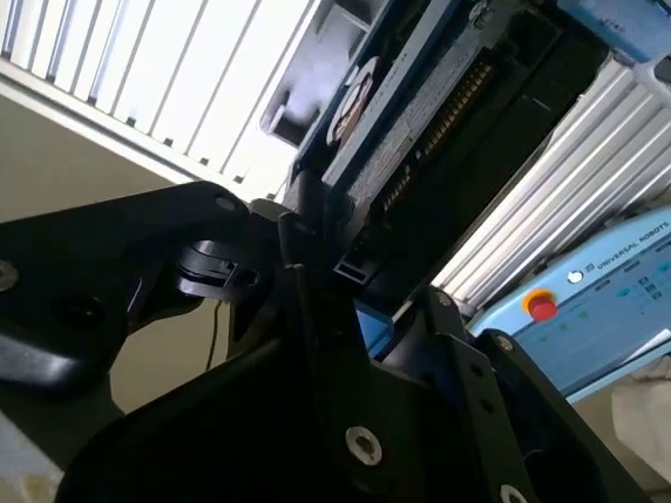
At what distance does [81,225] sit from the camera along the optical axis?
0.082 metres

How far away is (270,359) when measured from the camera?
82 mm

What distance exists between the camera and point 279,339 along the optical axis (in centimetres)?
8.8

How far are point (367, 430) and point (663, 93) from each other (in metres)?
0.344

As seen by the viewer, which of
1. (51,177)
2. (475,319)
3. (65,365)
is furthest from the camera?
(51,177)

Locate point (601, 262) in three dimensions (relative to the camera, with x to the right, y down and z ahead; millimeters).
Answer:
(292, 12, 509)

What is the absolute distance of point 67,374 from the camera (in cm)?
6.2

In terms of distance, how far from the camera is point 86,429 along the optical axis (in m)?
0.062

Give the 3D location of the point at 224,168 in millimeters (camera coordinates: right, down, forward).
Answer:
(-118, -89, 490)

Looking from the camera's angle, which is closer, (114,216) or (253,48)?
(114,216)

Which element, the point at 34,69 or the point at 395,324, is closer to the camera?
the point at 395,324

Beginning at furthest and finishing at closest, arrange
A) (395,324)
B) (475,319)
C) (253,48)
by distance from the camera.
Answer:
(475,319) → (253,48) → (395,324)

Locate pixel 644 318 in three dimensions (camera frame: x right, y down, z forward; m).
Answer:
(0.376, 0.081, 0.564)

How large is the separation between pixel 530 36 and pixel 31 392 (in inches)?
4.08

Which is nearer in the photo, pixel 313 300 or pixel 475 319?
pixel 313 300

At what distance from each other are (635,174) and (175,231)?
0.540m

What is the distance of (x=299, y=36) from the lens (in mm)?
417

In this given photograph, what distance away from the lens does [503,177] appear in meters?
0.101

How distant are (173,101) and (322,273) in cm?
41.1

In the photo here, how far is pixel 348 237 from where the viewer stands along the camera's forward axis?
11.2 centimetres

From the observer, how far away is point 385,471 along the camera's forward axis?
0.209 feet
